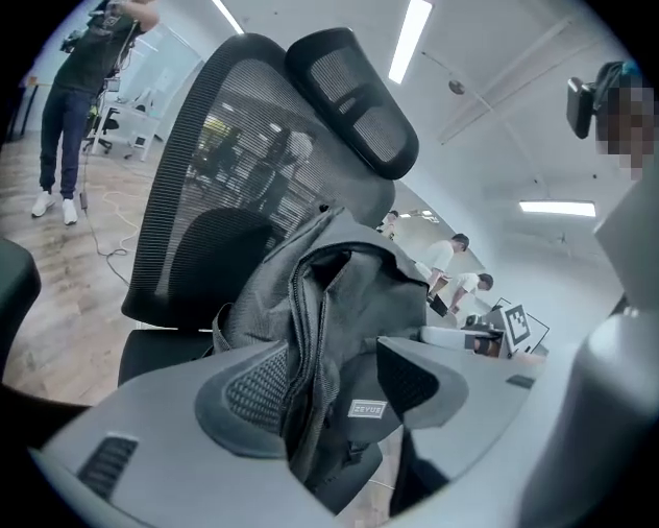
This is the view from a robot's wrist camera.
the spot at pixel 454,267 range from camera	327 cm.
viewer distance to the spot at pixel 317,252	14 cm.
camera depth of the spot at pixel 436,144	236 cm.
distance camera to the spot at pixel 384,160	33 cm.
